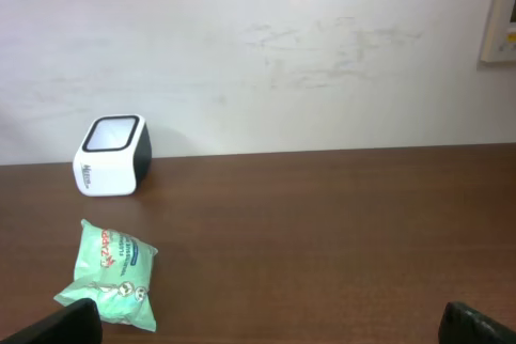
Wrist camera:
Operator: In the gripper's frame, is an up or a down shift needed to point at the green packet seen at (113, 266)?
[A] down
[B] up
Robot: A
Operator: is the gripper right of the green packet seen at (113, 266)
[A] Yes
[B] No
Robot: A
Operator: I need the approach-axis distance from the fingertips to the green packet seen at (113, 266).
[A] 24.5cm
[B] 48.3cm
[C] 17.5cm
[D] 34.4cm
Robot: C
